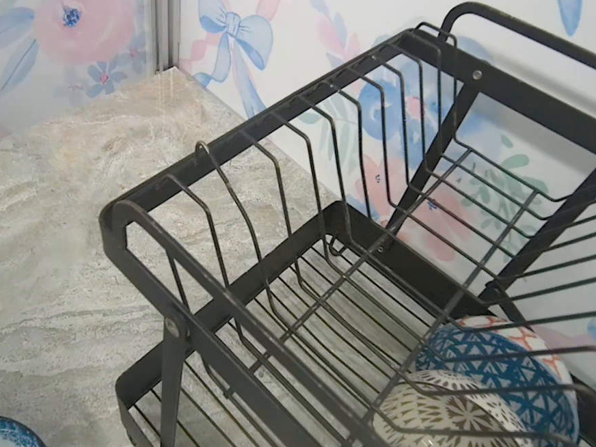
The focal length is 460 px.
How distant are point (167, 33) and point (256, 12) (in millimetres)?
177

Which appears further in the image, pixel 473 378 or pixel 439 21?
pixel 439 21

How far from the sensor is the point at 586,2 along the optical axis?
1.194 ft

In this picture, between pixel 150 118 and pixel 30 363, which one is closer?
pixel 30 363

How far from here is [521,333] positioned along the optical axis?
1.177ft

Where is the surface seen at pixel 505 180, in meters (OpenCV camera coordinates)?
(0.189, -0.037, 0.460)

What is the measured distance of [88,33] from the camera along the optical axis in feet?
1.957

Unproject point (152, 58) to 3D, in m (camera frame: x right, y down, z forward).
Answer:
(-0.231, -0.241, 0.692)

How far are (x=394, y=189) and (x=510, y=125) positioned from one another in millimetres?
141

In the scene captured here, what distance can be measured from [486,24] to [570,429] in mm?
298

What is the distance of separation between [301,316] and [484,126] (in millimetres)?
236

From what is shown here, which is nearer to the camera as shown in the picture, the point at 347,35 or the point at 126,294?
the point at 126,294

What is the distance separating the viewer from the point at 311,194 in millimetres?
570

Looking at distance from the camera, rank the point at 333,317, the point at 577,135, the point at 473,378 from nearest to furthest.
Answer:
the point at 577,135, the point at 473,378, the point at 333,317

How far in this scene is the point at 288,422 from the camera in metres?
0.148

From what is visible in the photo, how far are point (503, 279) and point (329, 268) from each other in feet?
0.557

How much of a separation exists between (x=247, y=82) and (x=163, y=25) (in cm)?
15.8

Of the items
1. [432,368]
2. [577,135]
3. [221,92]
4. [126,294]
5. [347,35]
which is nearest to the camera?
[577,135]

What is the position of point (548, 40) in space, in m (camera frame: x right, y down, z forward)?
(0.145, -0.101, 0.296)

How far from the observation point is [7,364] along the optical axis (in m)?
0.365

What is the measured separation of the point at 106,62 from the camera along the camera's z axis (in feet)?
2.107

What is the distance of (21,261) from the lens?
0.427 metres

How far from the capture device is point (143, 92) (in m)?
0.628
